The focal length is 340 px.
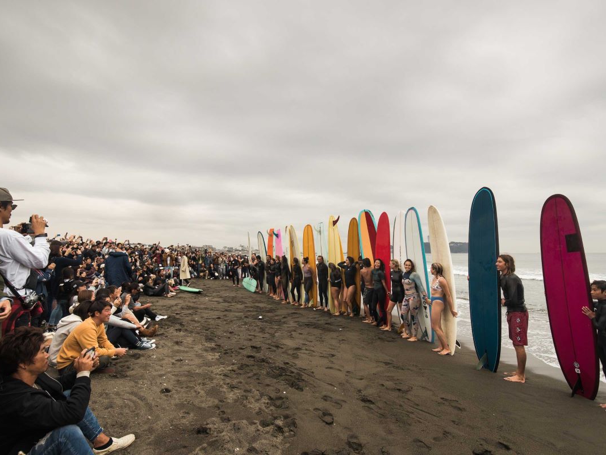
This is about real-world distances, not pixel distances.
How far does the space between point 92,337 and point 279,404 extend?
1982mm

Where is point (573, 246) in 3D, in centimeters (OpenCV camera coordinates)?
(326, 23, 422)

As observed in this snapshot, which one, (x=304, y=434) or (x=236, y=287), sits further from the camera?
(x=236, y=287)

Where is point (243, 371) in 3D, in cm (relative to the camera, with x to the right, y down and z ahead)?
(-75, 182, 428)

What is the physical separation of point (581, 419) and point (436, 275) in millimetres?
2651

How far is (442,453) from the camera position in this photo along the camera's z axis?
2765 millimetres

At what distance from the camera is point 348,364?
4.92 m

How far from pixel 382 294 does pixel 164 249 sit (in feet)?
41.9

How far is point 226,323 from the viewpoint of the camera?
23.9ft

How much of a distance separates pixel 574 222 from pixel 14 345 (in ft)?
17.9

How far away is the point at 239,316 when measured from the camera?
8.37 m

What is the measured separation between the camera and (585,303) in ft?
13.0

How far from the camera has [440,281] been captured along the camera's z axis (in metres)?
5.74

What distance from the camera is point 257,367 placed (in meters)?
4.49

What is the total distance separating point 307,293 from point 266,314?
2.09 metres

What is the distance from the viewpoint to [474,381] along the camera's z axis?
4488mm

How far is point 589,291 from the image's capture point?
12.8ft

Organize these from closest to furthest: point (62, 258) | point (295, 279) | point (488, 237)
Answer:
point (488, 237) → point (62, 258) → point (295, 279)

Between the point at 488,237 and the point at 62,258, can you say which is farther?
the point at 62,258

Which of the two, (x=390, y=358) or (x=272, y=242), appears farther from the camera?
(x=272, y=242)

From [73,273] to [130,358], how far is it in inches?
95.0

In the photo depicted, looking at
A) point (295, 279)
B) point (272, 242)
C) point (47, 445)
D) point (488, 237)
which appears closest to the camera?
point (47, 445)

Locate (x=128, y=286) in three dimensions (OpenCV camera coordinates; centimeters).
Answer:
(-334, 114, 643)
